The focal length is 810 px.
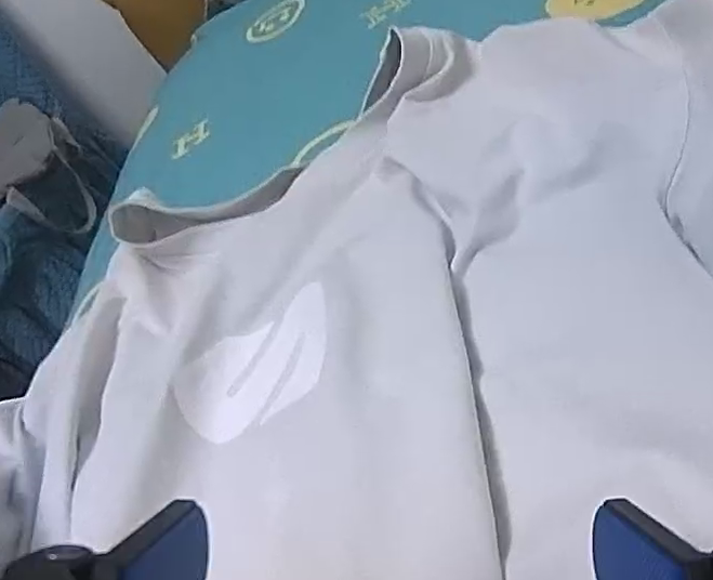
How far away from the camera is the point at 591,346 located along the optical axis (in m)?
0.26

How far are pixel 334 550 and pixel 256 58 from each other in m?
0.60

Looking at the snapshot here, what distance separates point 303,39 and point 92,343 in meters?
0.38

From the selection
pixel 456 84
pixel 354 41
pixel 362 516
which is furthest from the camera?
pixel 354 41

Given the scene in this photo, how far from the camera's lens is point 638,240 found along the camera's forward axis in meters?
0.27

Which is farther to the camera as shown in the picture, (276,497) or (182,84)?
(182,84)

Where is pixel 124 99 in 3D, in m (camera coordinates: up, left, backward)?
(0.319, 0.387, -1.284)

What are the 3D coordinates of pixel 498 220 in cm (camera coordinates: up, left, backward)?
(3.0, -6.1, -34.3)

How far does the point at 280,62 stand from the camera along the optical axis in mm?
714

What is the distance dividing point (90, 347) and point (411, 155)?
0.759 feet

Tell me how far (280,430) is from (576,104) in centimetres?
19.6

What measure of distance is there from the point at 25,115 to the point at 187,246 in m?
0.82

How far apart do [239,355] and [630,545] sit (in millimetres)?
277

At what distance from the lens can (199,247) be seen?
0.48 meters

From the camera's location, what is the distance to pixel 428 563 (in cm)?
23.6

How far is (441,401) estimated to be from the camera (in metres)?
0.28

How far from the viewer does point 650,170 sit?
30.1 cm

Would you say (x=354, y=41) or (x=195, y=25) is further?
(x=195, y=25)

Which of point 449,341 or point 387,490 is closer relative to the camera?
point 387,490

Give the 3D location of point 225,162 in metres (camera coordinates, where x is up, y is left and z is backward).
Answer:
(0.100, 0.103, -0.622)

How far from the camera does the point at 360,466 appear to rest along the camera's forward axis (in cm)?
28.5

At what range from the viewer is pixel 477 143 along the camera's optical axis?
38.4 cm

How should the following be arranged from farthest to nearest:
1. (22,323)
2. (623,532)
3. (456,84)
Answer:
(22,323) → (456,84) → (623,532)
